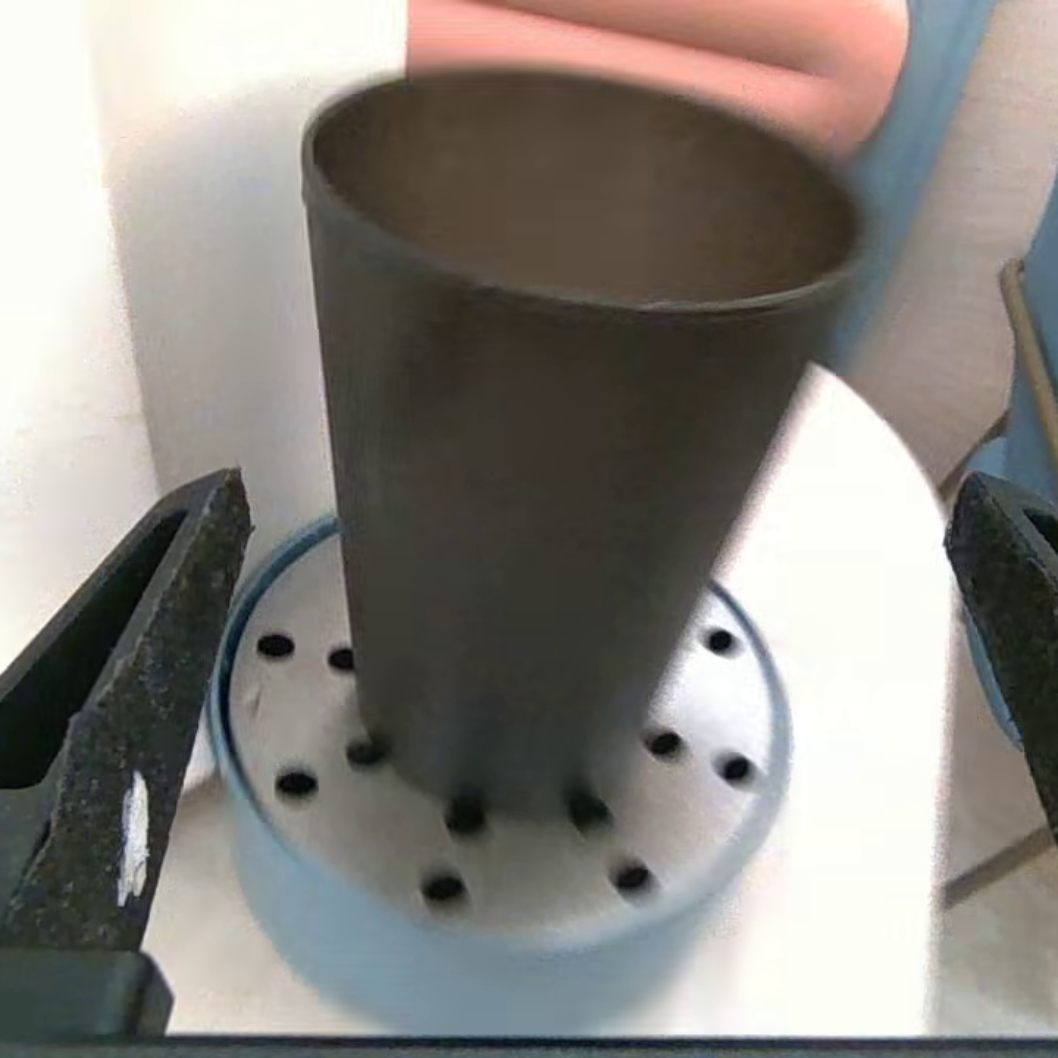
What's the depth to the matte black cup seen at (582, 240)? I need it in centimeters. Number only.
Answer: 16.8
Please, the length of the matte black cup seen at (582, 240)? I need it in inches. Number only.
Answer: 4.7
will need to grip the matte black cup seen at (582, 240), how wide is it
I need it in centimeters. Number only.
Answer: 6.8
